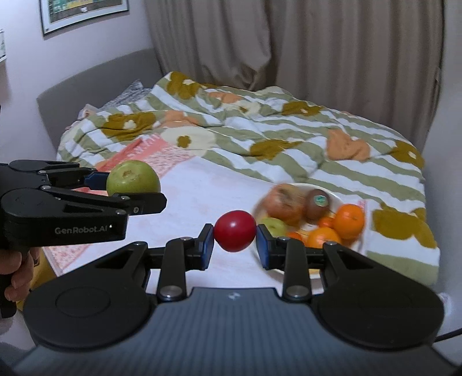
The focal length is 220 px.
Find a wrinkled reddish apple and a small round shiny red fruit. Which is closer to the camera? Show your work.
Wrinkled reddish apple: at (284, 202), depth: about 34.3 cm
Small round shiny red fruit: at (234, 230), depth: about 14.1 cm
Comparison: 14.1 < 34.3
Answer: small round shiny red fruit
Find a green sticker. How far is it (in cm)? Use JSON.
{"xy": [320, 200], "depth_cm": 36.4}
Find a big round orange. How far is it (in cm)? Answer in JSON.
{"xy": [348, 219], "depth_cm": 29.9}
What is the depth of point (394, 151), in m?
0.81
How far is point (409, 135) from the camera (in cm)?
106.5
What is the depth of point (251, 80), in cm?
141.4
